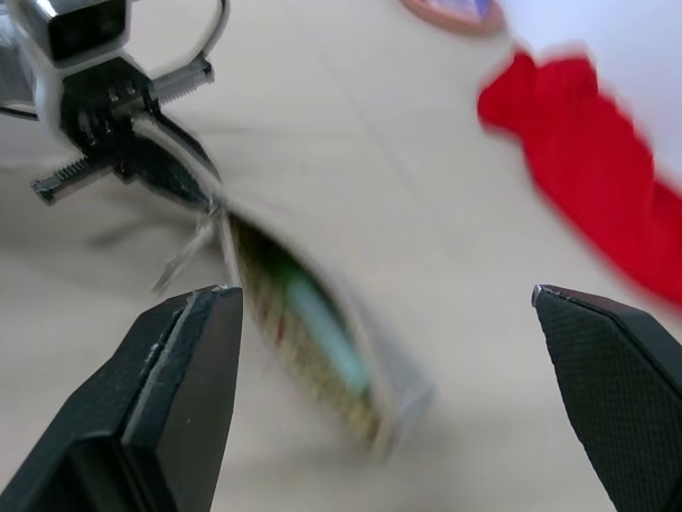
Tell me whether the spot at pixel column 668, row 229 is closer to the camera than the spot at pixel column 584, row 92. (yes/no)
yes
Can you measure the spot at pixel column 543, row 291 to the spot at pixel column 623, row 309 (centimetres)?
2.1 centimeters
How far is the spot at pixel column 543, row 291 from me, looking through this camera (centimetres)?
9.9 centimeters
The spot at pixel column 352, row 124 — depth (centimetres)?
45.3 centimeters
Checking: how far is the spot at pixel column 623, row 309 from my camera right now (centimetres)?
7.9 centimeters
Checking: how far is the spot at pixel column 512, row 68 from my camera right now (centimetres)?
57.1 centimeters
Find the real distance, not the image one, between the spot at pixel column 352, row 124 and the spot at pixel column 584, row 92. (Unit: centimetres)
31.1 centimeters
